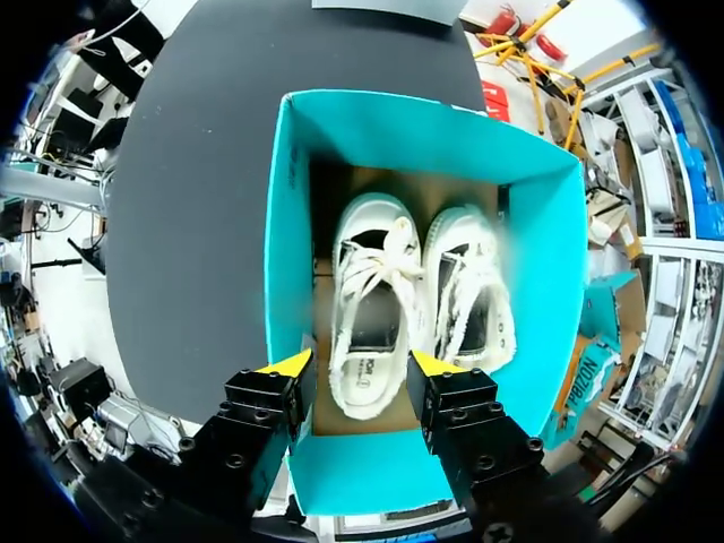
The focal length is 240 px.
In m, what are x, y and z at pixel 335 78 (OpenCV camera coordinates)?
(-0.039, -0.279, 0.270)

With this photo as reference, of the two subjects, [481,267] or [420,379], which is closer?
[420,379]

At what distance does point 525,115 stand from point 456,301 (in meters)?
1.72

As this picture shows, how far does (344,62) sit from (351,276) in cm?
33.2

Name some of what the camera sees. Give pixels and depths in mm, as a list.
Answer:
- white sneaker [368, 306]: 223 mm
- teal shoebox [290, 227]: 171 mm

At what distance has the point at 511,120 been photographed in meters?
1.08

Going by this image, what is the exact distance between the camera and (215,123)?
0.26 m

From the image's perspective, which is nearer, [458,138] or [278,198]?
[278,198]

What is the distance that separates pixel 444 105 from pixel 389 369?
27.3 cm

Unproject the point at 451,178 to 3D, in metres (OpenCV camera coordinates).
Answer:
(0.121, -0.120, 0.288)

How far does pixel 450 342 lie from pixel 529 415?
170mm

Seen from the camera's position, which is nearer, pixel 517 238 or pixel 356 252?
pixel 356 252

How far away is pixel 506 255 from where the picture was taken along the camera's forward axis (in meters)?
0.28

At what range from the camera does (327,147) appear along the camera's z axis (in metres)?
0.22

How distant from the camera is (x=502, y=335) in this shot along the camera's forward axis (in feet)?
0.72

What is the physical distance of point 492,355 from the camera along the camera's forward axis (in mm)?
231

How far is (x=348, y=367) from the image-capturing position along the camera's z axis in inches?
10.42

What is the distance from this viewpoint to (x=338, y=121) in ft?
0.54
